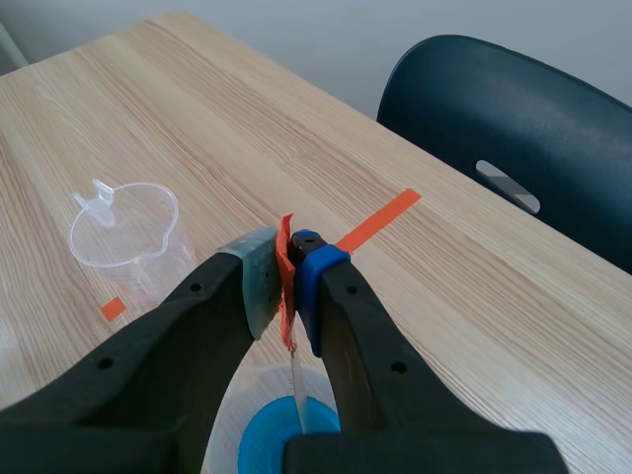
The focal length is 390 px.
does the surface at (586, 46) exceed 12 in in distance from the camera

yes

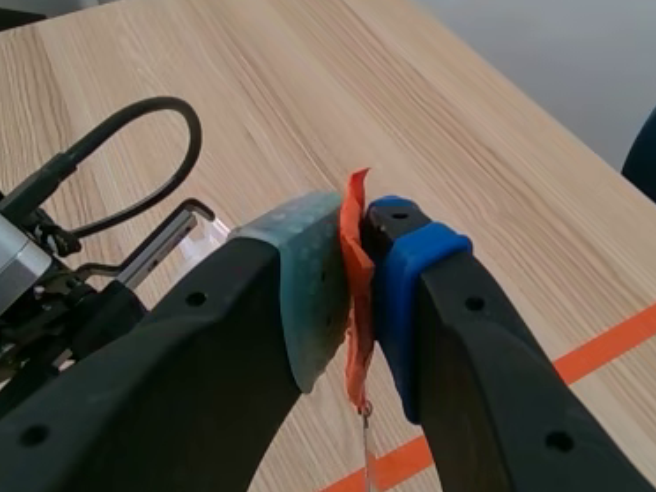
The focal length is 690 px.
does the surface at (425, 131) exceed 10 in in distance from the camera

yes

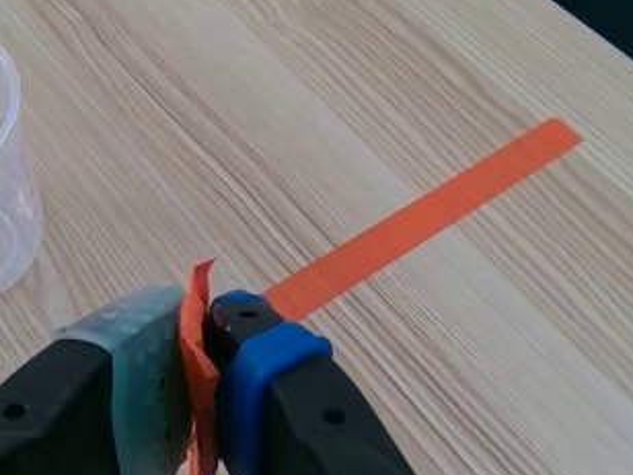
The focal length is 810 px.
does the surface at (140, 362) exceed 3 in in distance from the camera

yes

